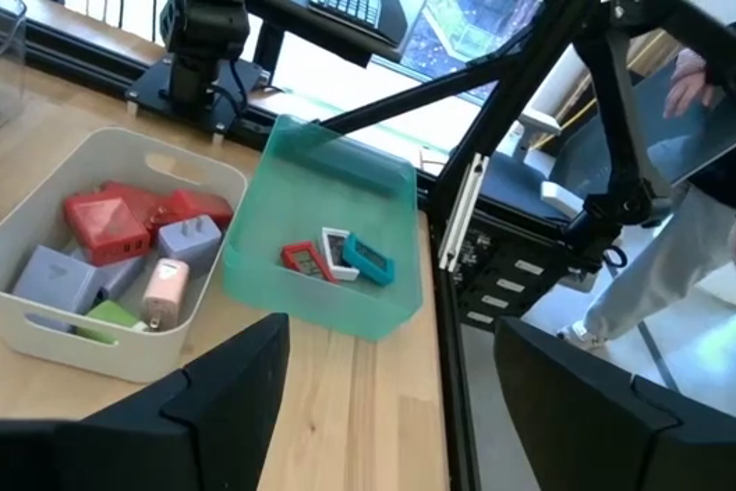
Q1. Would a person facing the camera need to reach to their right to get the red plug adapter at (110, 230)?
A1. Yes.

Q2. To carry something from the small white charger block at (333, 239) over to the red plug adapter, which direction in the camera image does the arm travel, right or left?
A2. Left.

